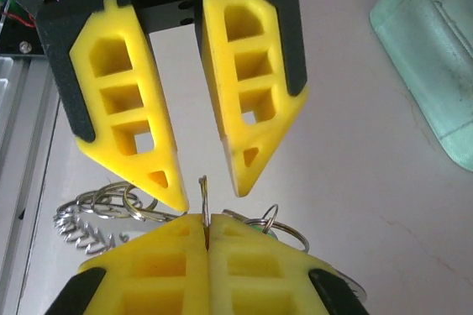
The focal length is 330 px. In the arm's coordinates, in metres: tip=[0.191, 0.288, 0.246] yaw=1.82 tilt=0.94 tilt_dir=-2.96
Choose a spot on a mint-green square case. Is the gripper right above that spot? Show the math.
Mint-green square case: at (439, 55)
Spot straight below the gripper: (183, 264)
Offset right in the picture ≈ 0.263 m
Offset up in the picture ≈ 0.200 m
Picture right, in the arm's axes = (cos(yaw), sin(yaw)) = (cos(1.82), sin(1.82)) = (-0.247, 0.969)
Picture up, in the arm's axes = (-sin(yaw), cos(yaw)) = (-0.969, -0.247)
Move = offset right × picture right + offset up × picture up = 0.263 × (-0.247, 0.969) + 0.200 × (-0.969, -0.247) = (-0.259, 0.205) m
New position = tip + move = (0.191, 0.288) + (-0.259, 0.205) = (-0.068, 0.493) m
Distance to move = √((-0.259)² + 0.205²) = 0.330 m
Lined up (within 0.02 m)? 0.330 ≥ 0.02, so no
